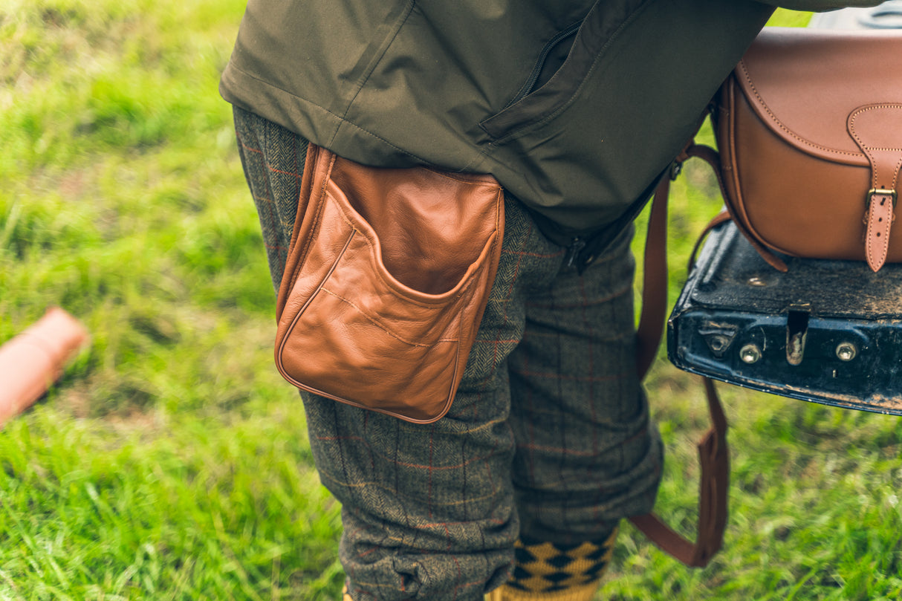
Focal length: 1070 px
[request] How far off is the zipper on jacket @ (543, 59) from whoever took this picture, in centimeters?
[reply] ~102.6 cm.
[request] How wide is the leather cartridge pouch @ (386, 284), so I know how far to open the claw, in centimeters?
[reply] ~19.9 cm.
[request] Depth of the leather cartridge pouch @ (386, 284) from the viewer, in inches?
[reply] ~40.9 in.
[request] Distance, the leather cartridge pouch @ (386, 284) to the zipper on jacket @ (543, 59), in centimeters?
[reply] ~26.3 cm.
